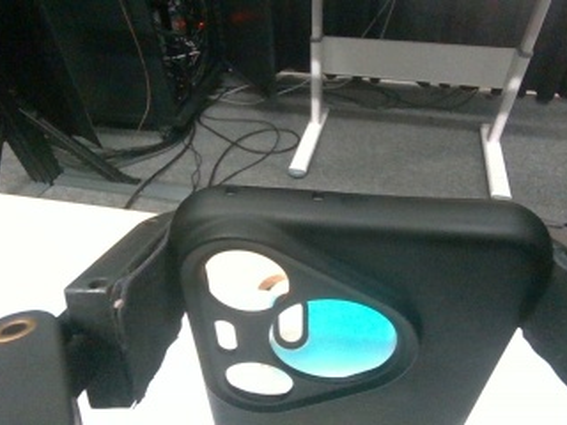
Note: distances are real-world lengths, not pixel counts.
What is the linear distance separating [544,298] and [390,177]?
4.771 feet

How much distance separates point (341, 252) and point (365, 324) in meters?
0.022

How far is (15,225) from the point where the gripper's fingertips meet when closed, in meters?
0.491

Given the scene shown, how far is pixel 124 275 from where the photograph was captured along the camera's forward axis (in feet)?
0.229

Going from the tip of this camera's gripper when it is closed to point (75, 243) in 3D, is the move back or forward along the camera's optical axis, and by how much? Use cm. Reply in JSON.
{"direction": "forward", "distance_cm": 33.6}

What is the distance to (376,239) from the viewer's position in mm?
72

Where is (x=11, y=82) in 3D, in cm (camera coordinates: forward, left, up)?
(132.5, 90.2, 43.3)

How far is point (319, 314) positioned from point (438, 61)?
5.179ft

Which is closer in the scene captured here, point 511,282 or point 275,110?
point 511,282

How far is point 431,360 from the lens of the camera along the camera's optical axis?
3.31 inches

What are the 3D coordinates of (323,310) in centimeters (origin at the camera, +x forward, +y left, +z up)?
(8.6, -0.9, -2.2)

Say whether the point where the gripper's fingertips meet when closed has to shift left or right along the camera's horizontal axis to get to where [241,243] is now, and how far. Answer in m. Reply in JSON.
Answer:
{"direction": "left", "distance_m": 0.023}

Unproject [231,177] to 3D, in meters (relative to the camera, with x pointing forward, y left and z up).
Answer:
(1.517, 0.201, 0.135)

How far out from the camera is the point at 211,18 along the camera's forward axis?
1.874 metres

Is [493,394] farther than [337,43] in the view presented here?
No

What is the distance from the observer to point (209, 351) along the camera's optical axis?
9.2 centimetres

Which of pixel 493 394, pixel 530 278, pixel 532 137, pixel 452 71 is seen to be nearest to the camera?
pixel 530 278

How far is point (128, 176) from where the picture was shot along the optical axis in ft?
4.979

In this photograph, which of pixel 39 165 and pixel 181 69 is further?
pixel 181 69

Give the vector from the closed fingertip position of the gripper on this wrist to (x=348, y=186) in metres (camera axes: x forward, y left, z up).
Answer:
(1.340, -0.232, 0.104)

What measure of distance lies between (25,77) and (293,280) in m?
1.601

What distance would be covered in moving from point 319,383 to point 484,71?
163.2cm

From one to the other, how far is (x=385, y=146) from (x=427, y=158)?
18.5 cm

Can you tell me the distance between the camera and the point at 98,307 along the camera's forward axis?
66 mm

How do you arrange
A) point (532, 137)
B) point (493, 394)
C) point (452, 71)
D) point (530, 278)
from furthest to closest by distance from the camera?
point (532, 137), point (452, 71), point (493, 394), point (530, 278)

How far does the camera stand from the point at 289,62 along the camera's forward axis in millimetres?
2066

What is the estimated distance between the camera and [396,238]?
7.1cm
